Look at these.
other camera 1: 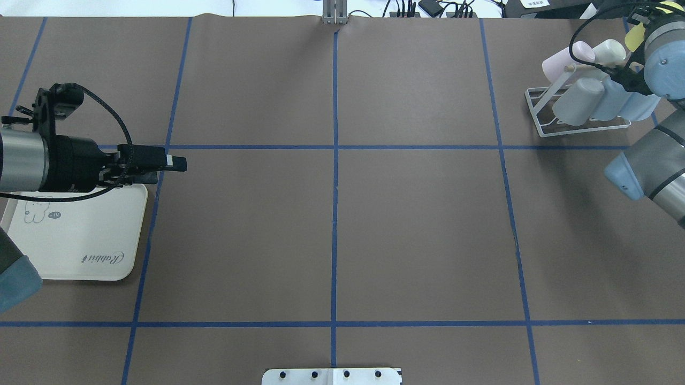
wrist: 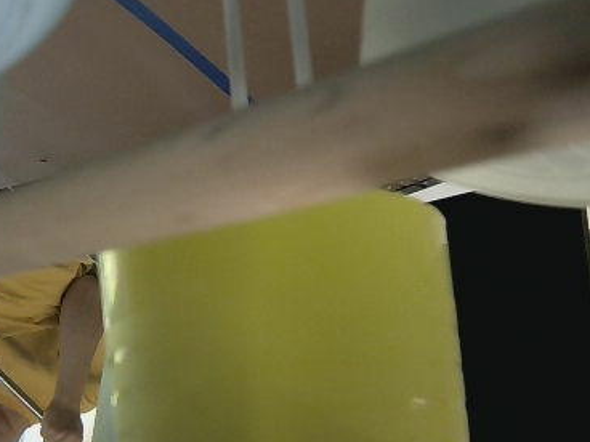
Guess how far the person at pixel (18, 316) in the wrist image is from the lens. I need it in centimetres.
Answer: Around 156.1 cm
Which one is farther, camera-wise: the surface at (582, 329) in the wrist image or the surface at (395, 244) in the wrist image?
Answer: The surface at (582, 329) in the wrist image
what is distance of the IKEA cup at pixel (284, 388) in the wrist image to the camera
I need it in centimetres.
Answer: Around 11.9 cm
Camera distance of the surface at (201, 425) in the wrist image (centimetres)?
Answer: Around 12.2 cm
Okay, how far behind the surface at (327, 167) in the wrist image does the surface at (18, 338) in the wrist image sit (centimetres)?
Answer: Around 150.2 cm
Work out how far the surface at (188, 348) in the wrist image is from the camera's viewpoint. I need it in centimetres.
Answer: Around 12.3 cm
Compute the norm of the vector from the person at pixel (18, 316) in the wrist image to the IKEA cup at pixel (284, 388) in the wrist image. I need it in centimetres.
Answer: Around 156.7 cm
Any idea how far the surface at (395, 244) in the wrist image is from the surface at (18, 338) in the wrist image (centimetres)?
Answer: Around 158.9 cm
